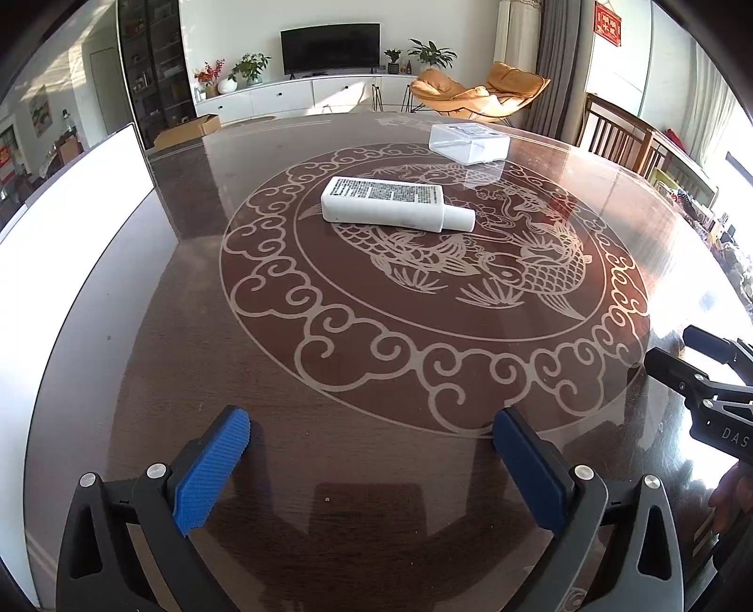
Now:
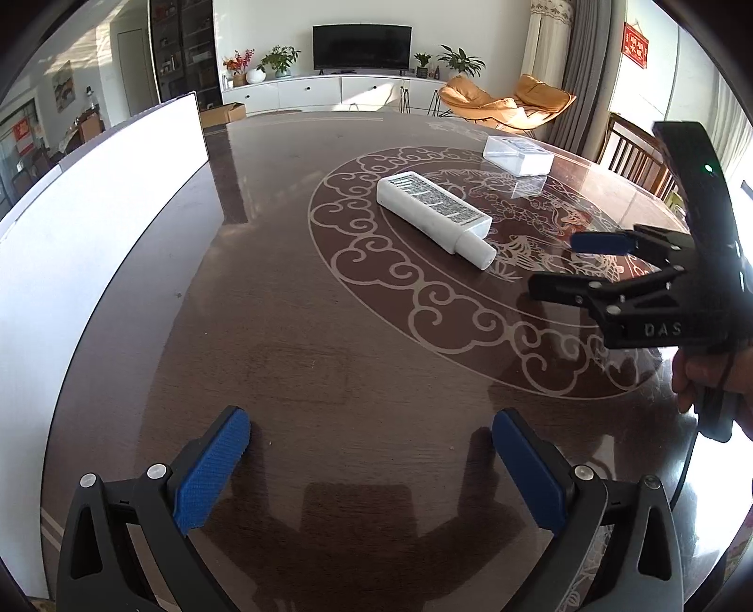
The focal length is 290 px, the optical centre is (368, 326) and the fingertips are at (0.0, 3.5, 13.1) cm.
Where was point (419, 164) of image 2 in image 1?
[352, 166]
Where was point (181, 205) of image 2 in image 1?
[126, 239]
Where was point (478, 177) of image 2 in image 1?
[418, 171]
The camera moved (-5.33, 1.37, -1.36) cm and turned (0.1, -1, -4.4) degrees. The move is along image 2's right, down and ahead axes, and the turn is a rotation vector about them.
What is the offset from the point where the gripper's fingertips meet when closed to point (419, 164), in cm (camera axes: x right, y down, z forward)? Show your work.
Match in image 1: (352, 166)
Lens distortion: too large to triangulate
Depth by eye ≈ 27.1 cm
Right of the camera ≈ 5.3 cm
Down from the camera ≈ -17.3 cm
From the fingertips = (right, down, depth) − fingertips = (5.3, -17.3, 27.1) − (0.0, 3.5, 13.1) = (5.3, -20.8, 14.0) cm
If I closed now, would that point be between the fingertips? no
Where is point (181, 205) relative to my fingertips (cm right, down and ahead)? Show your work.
Match in image 1: (126, 239)
Lens distortion: too large to triangulate
Depth by eye ≈ 22.4 cm
Right of the camera ≈ -18.5 cm
Down from the camera ≈ -12.0 cm
From the fingertips = (right, down, depth) − fingertips = (-18.5, -12.0, 22.4) − (0.0, 3.5, 13.1) = (-18.5, -15.5, 9.3) cm
If I closed now, would that point be between the fingertips? no
